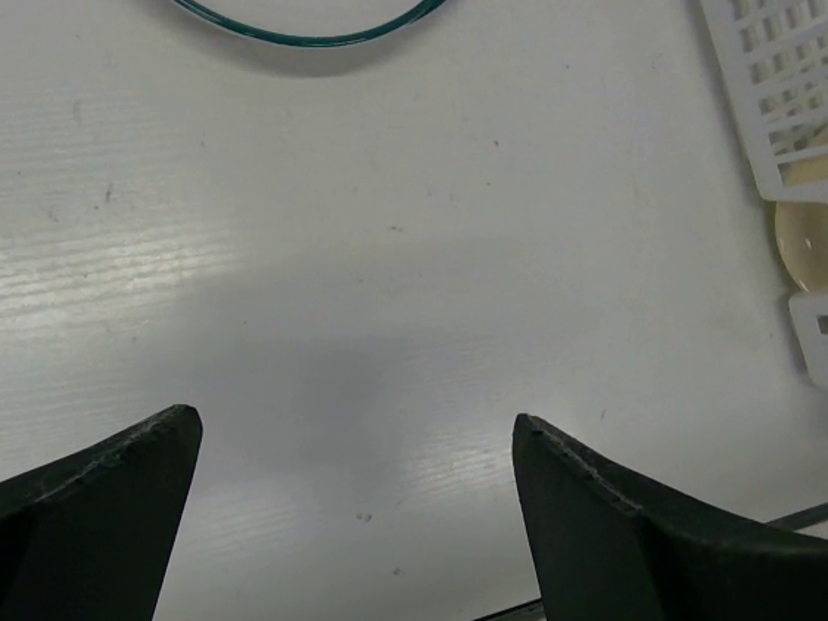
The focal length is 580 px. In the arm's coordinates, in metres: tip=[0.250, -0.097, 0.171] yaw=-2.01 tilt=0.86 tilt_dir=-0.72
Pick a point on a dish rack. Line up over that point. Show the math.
Dish rack: pixel (780, 47)
Going straight down, the gripper lands at: (272, 373)
Gap right in the picture ≈ 0.280 m
Gap up in the picture ≈ 0.183 m
Picture right, in the arm's axes = (cos(yaw), sin(yaw)) = (cos(-2.01), sin(-2.01)) = (-0.425, -0.905)
Picture up, in the arm's axes = (-sin(yaw), cos(yaw)) = (0.905, -0.425)
Move = gap right · picture right + gap up · picture up = 0.280 · (-0.425, -0.905) + 0.183 · (0.905, -0.425) = (0.047, -0.331) m
Goal = tip + move = (0.250, -0.097) + (0.047, -0.331) = (0.297, -0.428) m
Length of the move = √(0.047² + (-0.331)²) = 0.334 m
Lined up before the move (within 0.02 m)? 0.334 ≥ 0.02, so no
